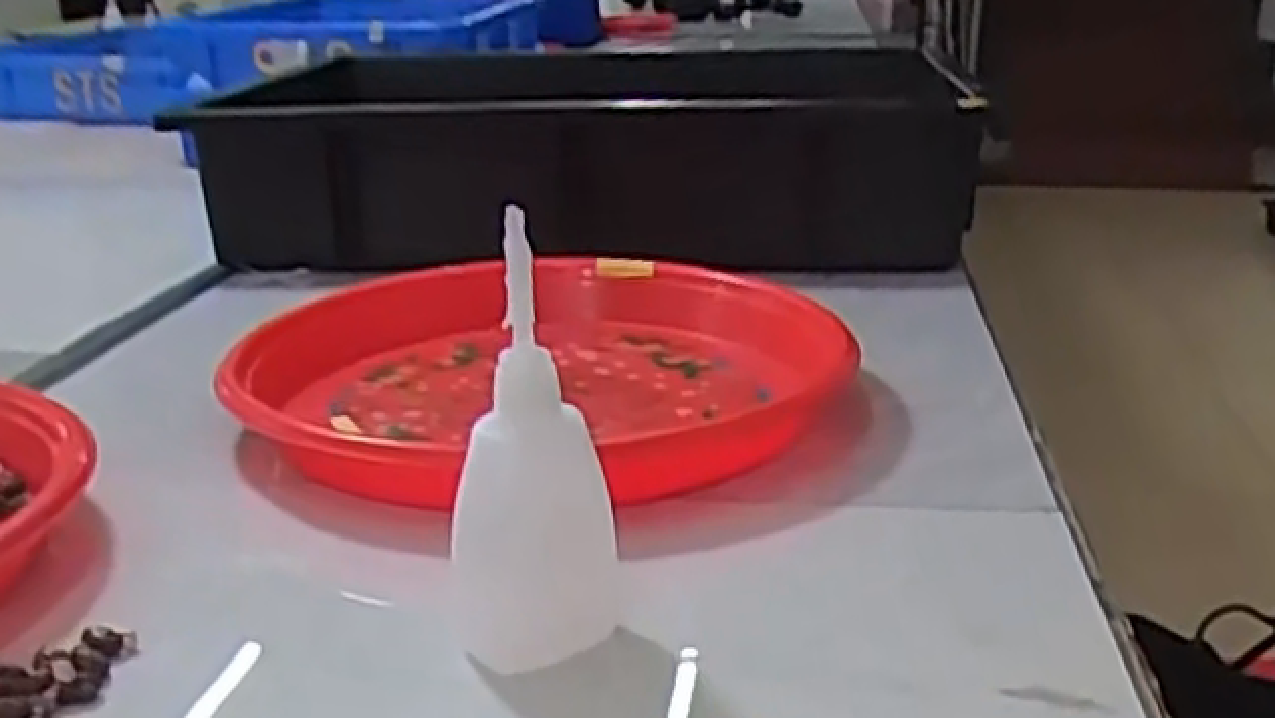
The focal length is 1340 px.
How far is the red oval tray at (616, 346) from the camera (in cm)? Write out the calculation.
Edges: (215, 390), (856, 378)
Real size ≈ 25.5 cm
Size in the image = √((856 - 215)² + (390 - 378)²) = 641 px
Depth = focal length · real size / size in the image = 1340 · 25.5 / 641 = 53.3 cm
